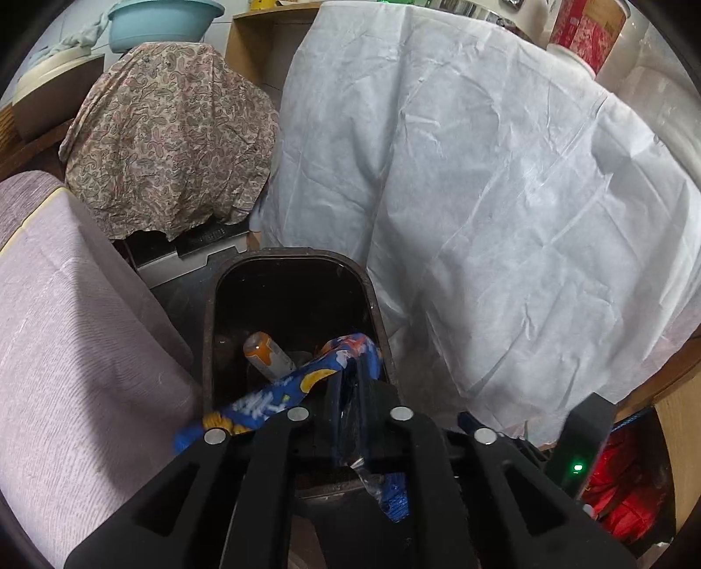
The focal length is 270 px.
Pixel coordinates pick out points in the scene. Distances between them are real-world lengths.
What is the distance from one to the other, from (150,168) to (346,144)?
1.647 ft

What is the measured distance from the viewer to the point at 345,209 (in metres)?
0.41

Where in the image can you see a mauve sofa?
(65, 328)

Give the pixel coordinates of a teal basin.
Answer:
(161, 22)

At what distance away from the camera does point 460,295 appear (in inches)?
10.10

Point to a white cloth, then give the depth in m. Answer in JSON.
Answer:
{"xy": [482, 197], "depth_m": 0.225}

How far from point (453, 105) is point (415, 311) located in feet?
0.90

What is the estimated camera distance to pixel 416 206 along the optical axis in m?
0.28

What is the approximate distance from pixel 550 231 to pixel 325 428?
0.24 metres

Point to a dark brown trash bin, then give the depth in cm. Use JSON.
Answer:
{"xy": [372, 308], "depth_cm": 33.2}

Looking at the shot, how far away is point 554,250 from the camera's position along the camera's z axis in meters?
0.19

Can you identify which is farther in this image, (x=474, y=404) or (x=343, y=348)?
(x=474, y=404)

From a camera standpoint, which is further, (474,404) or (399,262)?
(399,262)

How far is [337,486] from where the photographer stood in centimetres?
20.5

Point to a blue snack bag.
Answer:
(272,394)

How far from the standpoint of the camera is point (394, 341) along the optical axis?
1.491ft

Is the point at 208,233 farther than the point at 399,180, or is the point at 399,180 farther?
the point at 208,233

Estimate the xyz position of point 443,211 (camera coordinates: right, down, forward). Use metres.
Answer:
(0.094, -0.085, 0.256)

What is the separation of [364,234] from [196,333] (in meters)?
0.67

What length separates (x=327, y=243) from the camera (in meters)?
0.47

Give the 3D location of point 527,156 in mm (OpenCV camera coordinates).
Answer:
(164, -128, 187)

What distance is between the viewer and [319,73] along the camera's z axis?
0.33 meters

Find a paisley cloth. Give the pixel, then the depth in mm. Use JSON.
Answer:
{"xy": [171, 145], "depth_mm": 454}
